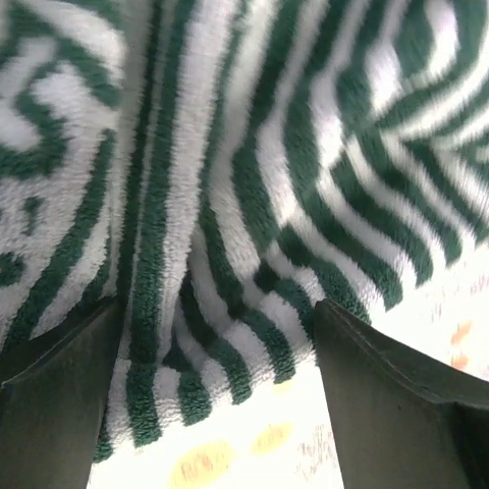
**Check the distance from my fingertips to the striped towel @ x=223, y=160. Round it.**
0.05 metres

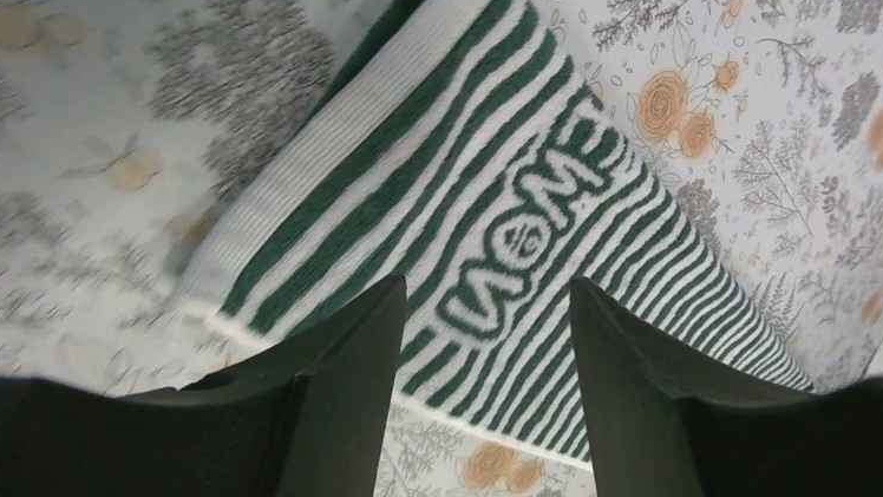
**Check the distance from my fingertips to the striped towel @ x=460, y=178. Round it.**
0.08 metres

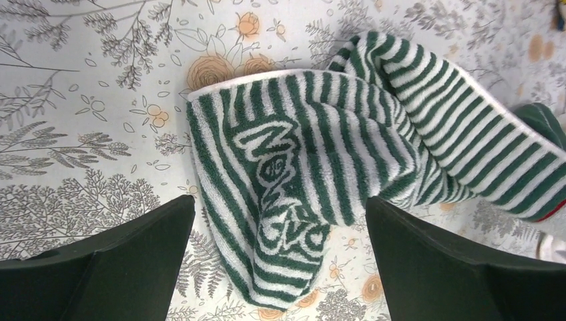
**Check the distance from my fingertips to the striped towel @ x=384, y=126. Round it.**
0.14 metres

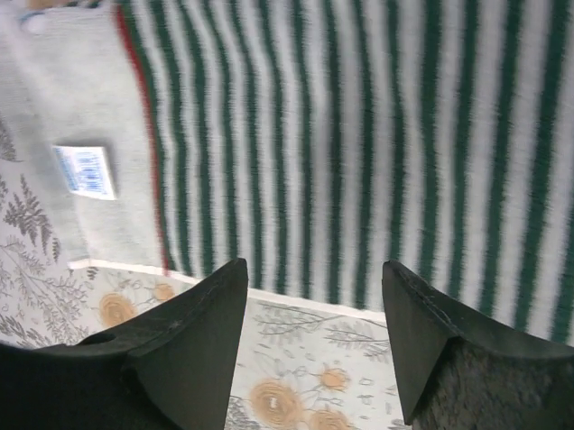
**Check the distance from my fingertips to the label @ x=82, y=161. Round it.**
0.21 metres

